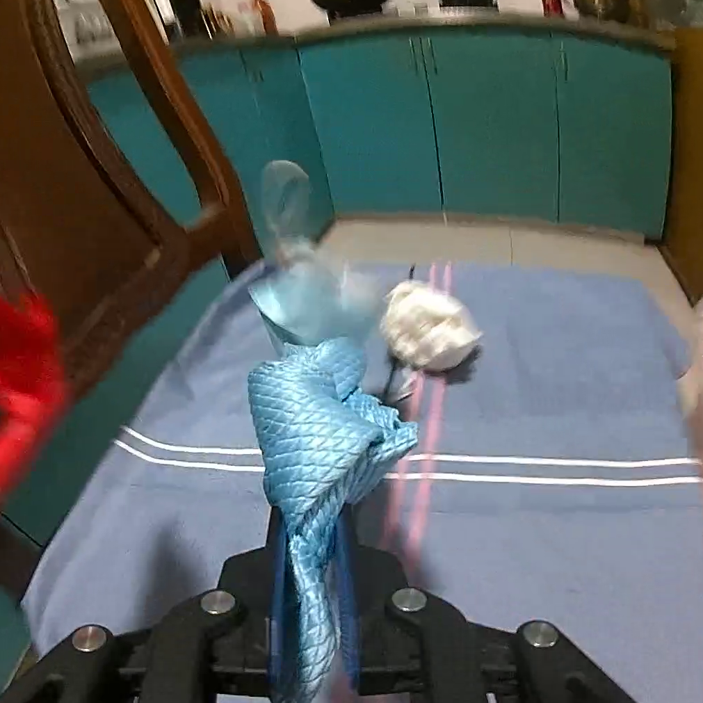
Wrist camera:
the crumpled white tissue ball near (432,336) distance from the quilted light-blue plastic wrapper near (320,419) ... 172 millimeters.
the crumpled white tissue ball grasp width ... 69 millimeters.
